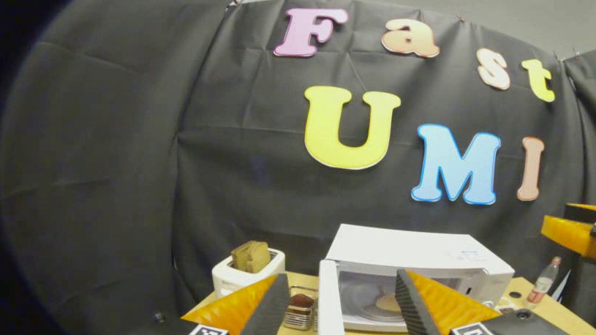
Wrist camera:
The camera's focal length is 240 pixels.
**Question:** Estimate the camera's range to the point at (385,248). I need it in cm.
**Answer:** 48.8

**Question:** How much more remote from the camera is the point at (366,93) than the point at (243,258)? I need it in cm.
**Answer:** 29.3

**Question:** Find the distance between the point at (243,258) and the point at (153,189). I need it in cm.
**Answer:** 46.6

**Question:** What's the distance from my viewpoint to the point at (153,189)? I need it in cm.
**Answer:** 73.2

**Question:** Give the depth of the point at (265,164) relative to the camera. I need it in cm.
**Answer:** 84.5

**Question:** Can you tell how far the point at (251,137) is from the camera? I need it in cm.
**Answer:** 85.8

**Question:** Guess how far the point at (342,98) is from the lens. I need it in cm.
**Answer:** 84.0

